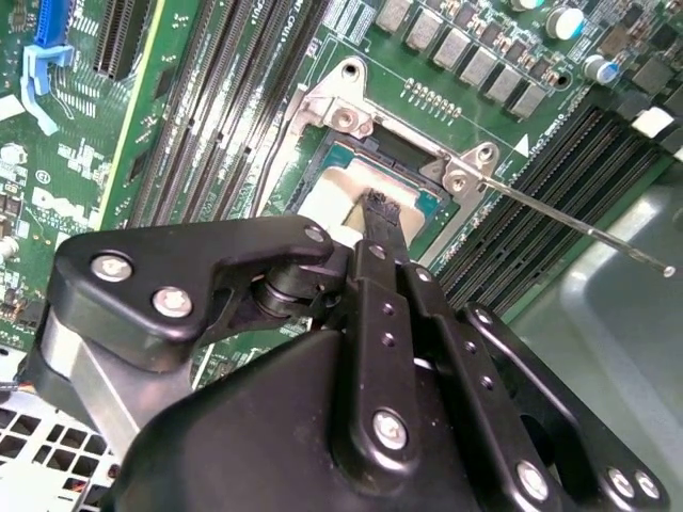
[INFO] estimated depth of pixel [224, 158]: 5.9in
[INFO] pixel [35, 283]/pixel [294, 291] closer to camera: pixel [294, 291]
[INFO] measured distance pixel [495, 475] to pixel [224, 158]: 5.0in
[INFO] pixel [478, 101]–pixel [294, 291] distance: 3.6in
[INFO] measured distance pixel [259, 86] to pixel [35, 283]: 5.3in
[INFO] pixel [478, 101] depth from viewpoint: 5.6in
[INFO] sensor-to-pixel [259, 86] distance: 5.4in
[INFO] pixel [607, 482] distance from viewpoint: 3.1in
